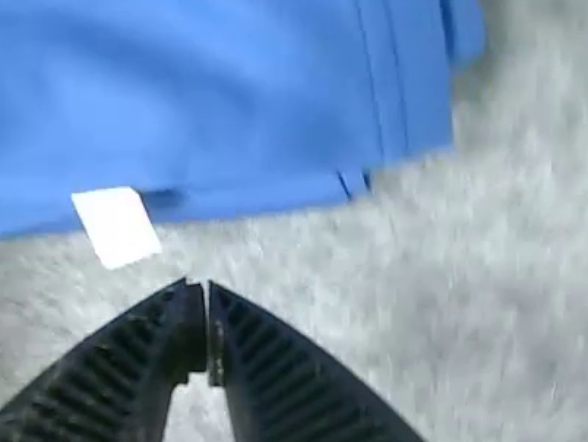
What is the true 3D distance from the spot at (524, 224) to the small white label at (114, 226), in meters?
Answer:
Around 0.105 m.
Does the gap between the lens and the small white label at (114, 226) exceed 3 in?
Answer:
yes
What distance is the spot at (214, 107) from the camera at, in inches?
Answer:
About 6.3 in from the camera.
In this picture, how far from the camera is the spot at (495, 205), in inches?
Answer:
Depth: 6.9 in.
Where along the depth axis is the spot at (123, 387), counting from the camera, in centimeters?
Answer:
Somewhere near 9.9 cm.
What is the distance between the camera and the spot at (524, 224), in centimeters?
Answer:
The camera is 17.6 cm from the spot at (524, 224).
